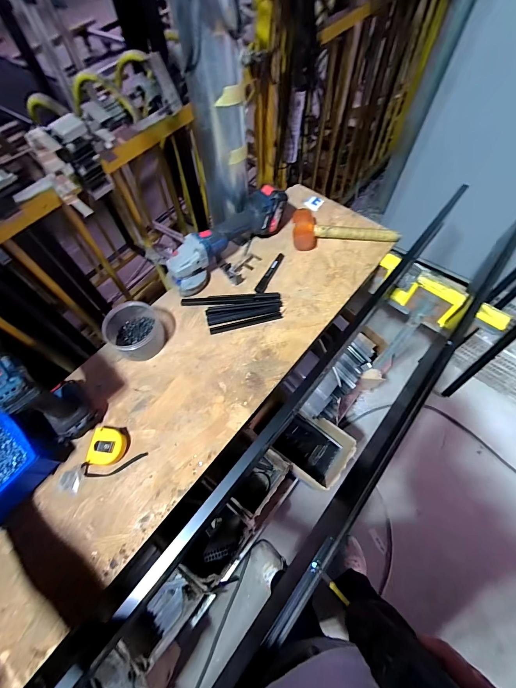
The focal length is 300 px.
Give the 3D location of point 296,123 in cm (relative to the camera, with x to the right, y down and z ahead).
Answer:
(12.9, -75.0, 102.3)

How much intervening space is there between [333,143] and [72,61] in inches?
47.21

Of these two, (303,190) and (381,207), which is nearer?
(303,190)

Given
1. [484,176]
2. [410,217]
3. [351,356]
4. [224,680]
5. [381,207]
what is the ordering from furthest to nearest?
[381,207], [410,217], [484,176], [351,356], [224,680]

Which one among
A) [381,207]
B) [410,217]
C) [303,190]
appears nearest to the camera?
[303,190]

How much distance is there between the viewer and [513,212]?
126.2cm

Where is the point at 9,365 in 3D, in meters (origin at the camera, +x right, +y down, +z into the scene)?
(-0.374, 0.032, 0.454)

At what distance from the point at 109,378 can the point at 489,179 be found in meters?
1.634

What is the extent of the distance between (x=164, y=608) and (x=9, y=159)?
1288mm

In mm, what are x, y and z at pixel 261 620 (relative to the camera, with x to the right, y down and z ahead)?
(7, 513, 559)

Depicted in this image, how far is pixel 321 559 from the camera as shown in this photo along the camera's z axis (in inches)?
19.04

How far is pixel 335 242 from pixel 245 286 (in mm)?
293

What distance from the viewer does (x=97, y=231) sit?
1532 mm

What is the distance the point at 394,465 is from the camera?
141.3 cm

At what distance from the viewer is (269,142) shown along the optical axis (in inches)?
43.33

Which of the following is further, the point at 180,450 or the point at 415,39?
the point at 415,39

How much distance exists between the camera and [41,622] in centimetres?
49.7

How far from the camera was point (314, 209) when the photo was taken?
90.3 centimetres

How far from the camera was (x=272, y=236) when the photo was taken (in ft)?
2.788

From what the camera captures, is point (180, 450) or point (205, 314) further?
point (205, 314)

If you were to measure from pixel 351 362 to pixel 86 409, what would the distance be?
0.884 metres

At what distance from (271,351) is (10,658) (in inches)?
26.63

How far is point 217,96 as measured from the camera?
61.1 centimetres
